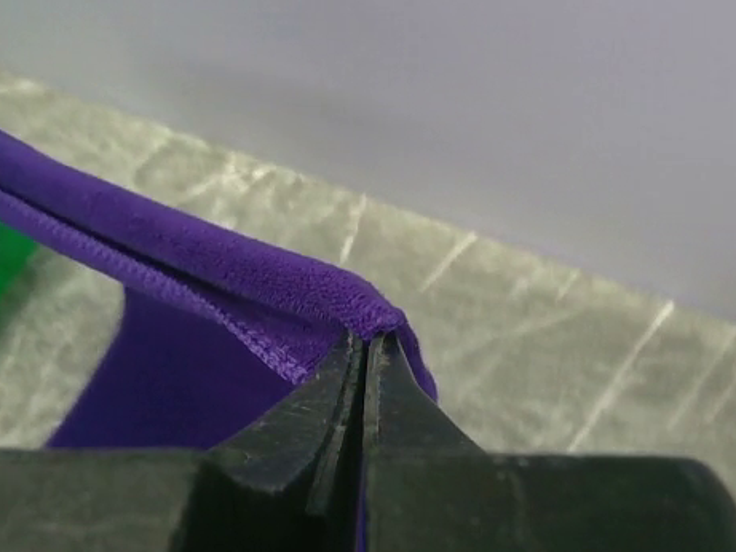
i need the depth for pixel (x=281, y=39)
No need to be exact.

15 inches

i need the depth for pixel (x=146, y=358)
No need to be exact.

18 inches

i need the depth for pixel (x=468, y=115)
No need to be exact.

15 inches

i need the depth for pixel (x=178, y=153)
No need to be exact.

21 inches

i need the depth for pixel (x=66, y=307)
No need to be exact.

19 inches

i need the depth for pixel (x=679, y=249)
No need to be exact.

15 inches

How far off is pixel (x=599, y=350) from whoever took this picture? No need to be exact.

17 inches

